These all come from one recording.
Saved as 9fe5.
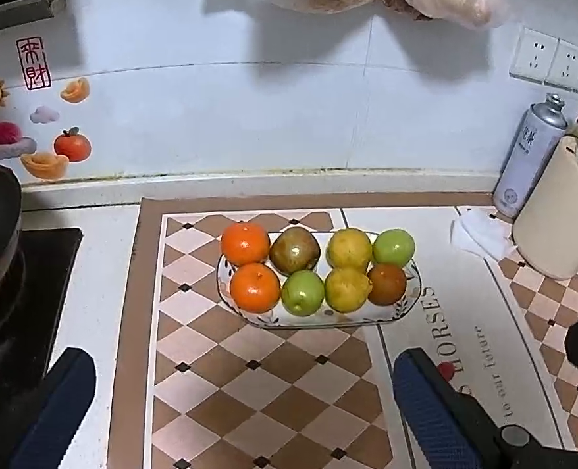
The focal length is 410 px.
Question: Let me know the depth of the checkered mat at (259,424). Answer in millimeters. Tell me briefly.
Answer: The depth is 414 mm.

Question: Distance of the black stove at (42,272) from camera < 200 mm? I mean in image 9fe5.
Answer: No.

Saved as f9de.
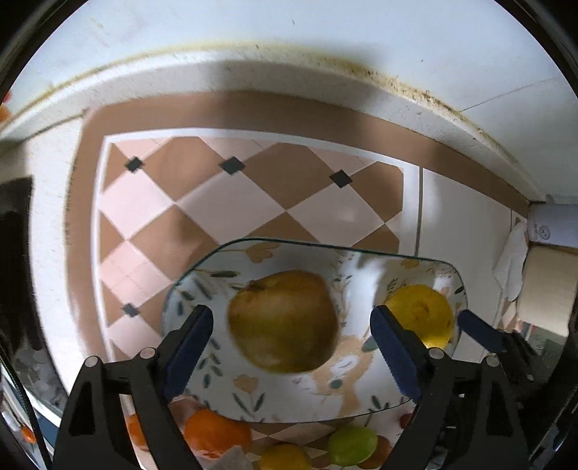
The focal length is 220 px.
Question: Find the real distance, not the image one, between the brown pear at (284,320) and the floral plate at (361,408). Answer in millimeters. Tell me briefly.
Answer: My estimate is 157 mm.

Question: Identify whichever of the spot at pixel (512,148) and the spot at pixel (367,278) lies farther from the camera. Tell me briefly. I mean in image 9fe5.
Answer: The spot at pixel (512,148).

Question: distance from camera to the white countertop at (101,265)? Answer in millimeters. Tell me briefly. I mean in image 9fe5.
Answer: I'd estimate 546 mm.

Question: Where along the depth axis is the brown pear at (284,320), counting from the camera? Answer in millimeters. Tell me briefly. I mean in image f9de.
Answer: Roughly 100 mm.

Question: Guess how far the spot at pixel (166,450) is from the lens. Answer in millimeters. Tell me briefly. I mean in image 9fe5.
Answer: That's 377 mm.

